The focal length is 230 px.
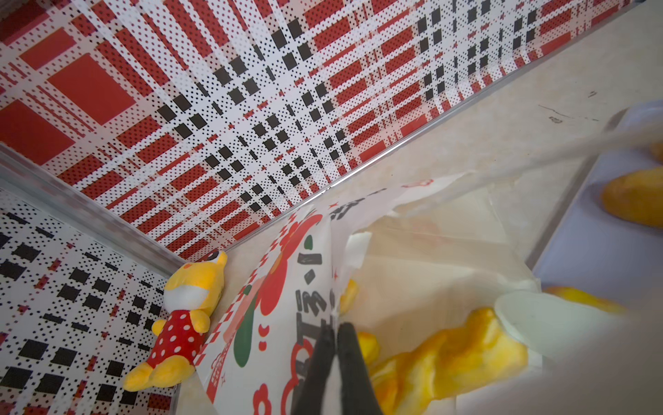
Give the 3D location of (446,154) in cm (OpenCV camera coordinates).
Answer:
(20.8, -9.1, 44.3)

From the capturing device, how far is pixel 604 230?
26.2 cm

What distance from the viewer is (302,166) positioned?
53.5 cm

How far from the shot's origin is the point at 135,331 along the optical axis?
1.351 ft

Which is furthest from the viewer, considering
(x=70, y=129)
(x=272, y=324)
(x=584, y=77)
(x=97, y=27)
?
(x=584, y=77)

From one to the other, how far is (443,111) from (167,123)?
0.575 metres

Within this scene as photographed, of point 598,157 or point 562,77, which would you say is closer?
point 598,157

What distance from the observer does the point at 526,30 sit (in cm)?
51.8

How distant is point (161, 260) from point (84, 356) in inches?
7.38

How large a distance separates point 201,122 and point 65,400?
0.403m

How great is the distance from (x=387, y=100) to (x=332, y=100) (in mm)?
131

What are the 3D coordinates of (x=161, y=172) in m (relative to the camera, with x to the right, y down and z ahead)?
(-0.329, -0.059, 0.435)

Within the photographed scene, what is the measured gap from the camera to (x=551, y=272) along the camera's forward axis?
25.8cm

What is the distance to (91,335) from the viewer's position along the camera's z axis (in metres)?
0.352

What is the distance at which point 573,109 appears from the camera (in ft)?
1.272

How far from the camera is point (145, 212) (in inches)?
18.22

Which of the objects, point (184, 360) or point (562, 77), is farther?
point (562, 77)
